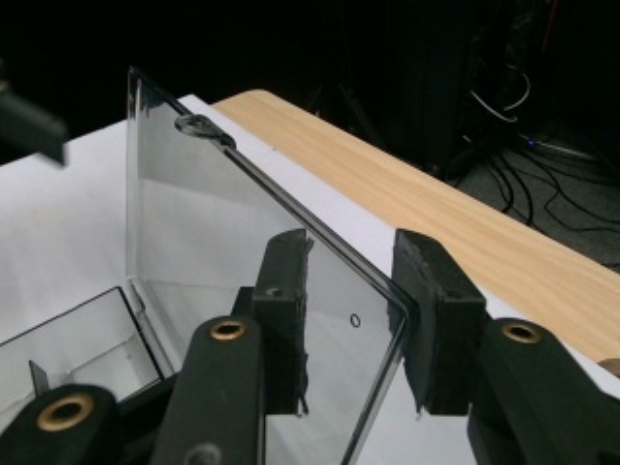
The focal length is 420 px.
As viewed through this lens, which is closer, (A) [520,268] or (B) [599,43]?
(A) [520,268]

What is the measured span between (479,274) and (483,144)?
1225 millimetres

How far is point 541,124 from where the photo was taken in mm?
1601

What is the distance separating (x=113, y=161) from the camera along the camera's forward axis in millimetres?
454

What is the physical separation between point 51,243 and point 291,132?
27.9 centimetres

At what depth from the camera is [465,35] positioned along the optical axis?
1.105 m

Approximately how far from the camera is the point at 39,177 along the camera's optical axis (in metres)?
0.445

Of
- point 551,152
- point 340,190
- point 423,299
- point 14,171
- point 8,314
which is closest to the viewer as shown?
point 423,299

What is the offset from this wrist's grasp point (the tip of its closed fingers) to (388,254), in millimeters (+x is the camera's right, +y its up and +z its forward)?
(49, -10, 198)

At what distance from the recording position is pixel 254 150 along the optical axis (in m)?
0.440

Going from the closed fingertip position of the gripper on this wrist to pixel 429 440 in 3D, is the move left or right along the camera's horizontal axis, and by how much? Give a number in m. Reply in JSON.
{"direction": "right", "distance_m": 0.052}

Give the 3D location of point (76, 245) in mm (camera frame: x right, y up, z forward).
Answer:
(-200, -11, 357)

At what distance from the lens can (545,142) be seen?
1.559m

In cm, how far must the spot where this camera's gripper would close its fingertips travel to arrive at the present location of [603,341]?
24.3

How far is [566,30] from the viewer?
4.517 ft

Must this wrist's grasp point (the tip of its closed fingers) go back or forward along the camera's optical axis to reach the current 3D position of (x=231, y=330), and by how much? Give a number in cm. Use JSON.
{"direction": "back", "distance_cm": 4.7}

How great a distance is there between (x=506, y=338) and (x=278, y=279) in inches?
1.51

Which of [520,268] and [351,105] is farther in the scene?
[351,105]

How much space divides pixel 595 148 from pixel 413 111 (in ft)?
2.030

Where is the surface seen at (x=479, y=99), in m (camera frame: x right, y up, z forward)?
(0.530, 0.415, 1.316)

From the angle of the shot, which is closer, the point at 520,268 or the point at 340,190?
the point at 520,268

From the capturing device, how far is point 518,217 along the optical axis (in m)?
1.306

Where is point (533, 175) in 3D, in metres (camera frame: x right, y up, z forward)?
(0.768, 0.196, 1.444)

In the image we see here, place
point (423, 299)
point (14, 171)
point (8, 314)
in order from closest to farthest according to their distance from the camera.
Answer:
point (423, 299), point (8, 314), point (14, 171)

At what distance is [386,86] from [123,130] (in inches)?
41.36

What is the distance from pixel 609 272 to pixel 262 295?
32.6 centimetres

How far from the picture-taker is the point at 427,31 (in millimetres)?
1173
